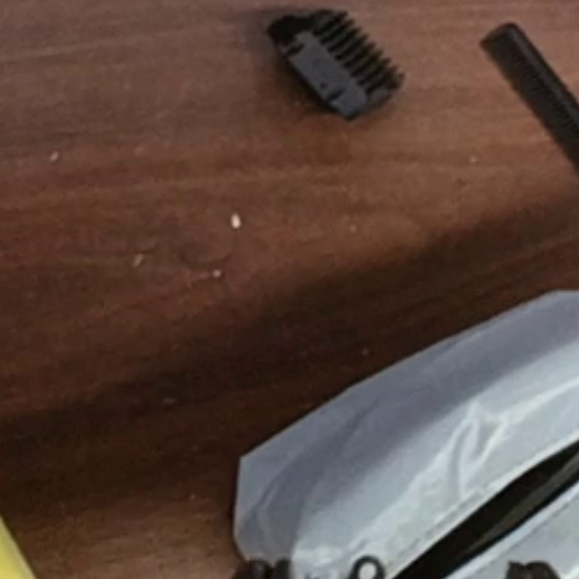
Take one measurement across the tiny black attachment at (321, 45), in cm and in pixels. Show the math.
True size: about 5.2 cm
Endpoints: (291, 11), (377, 108)
Size in pixels = sqrt((377 - 291)^2 + (108 - 11)^2) = 130 px
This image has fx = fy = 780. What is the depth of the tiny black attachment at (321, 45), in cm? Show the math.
Distance = focal length * true size / size in pixels = 780 * 5.2 / 130 = 31.2 cm
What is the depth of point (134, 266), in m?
0.262
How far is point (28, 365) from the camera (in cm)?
23.6
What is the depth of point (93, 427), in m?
0.236
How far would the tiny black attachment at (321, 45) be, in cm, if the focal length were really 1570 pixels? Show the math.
Distance = focal length * true size / size in pixels = 1570 * 5.2 / 130 = 62.8 cm
